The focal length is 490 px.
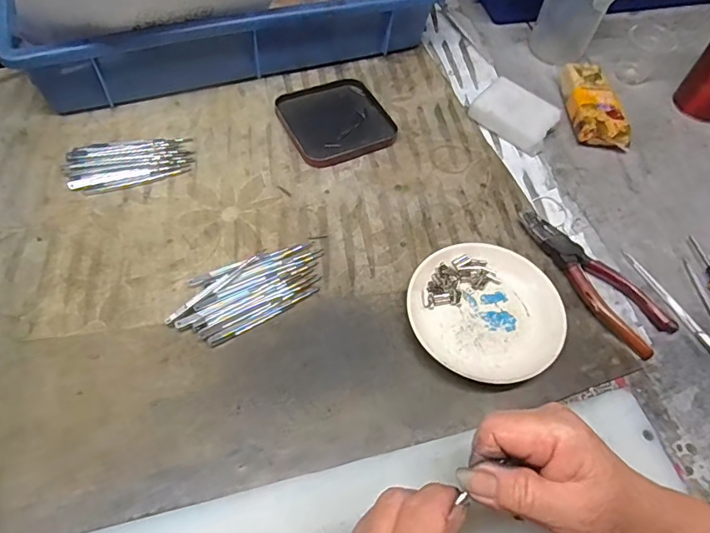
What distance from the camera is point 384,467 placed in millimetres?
320

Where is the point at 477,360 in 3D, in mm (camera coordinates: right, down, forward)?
(92, 70, 368)

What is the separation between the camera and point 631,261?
43.5 cm

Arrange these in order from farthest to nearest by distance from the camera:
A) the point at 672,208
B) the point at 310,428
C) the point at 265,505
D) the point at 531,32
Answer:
the point at 531,32 → the point at 672,208 → the point at 310,428 → the point at 265,505

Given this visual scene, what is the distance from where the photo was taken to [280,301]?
0.385m

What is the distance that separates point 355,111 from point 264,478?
0.362m

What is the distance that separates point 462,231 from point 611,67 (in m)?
0.335

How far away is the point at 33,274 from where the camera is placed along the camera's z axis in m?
0.384

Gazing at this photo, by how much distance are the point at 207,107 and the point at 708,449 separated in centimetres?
51.9

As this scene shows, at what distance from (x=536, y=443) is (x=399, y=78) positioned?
428 mm

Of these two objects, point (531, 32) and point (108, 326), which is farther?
point (531, 32)

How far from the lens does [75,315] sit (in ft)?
1.213

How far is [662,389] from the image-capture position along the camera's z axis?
37.1 cm

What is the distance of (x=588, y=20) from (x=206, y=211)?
48.5 cm

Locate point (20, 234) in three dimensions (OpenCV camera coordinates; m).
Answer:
(-0.274, -0.026, 0.402)

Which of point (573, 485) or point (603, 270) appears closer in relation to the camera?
point (573, 485)

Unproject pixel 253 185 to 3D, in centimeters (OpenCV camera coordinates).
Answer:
(-9.4, -7.5, 45.2)

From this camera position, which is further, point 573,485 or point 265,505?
point 265,505

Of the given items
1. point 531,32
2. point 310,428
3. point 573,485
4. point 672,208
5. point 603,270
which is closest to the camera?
point 573,485

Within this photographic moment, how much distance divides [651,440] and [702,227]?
23.2 cm

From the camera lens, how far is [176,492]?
309 millimetres

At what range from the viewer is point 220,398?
346 mm

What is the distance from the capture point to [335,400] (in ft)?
1.148
